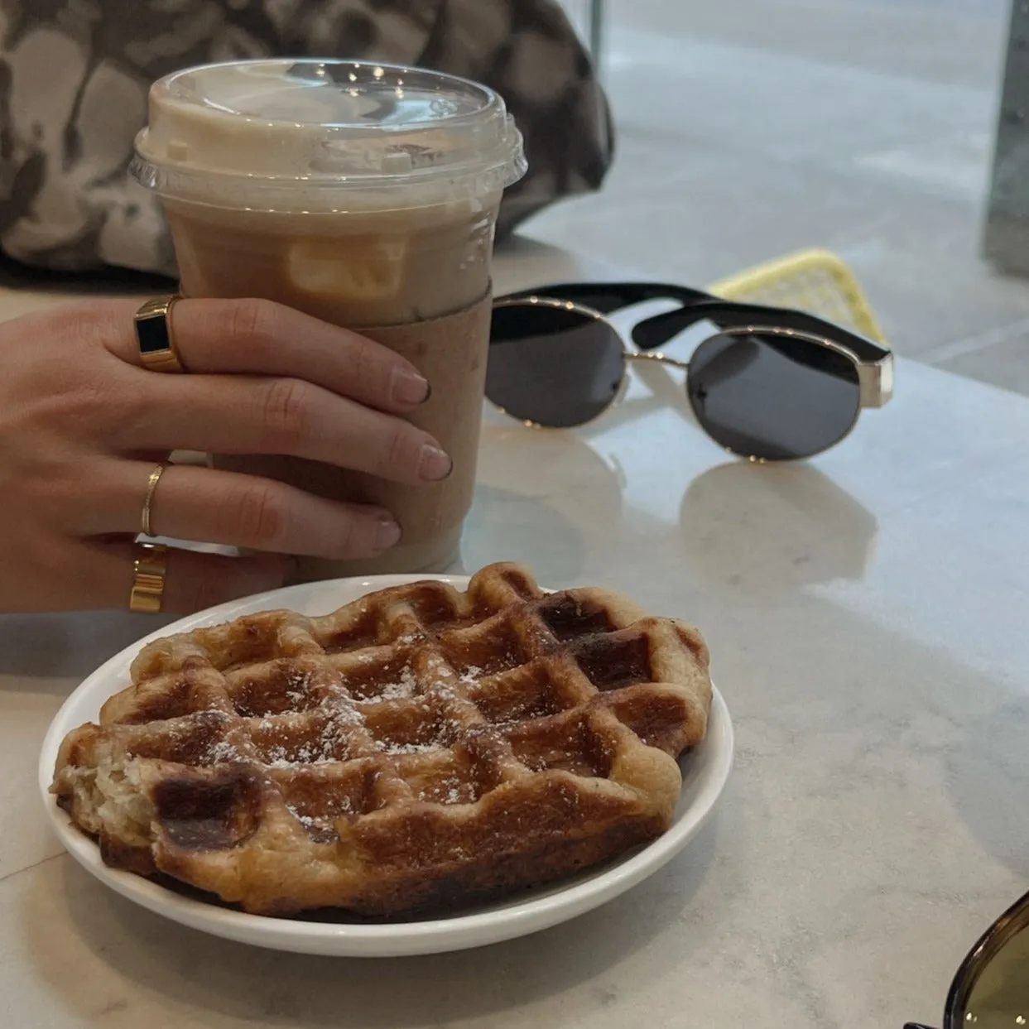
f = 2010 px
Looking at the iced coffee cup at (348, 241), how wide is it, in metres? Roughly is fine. 0.09 m.
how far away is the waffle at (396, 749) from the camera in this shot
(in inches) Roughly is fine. 18 in.
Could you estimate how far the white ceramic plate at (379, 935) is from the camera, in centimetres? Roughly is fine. 39 cm.
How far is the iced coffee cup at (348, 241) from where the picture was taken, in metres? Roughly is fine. 0.49 m.
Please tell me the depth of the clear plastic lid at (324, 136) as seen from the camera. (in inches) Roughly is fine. 19 in.
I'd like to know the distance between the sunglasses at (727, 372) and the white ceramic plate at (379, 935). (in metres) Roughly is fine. 0.32 m.
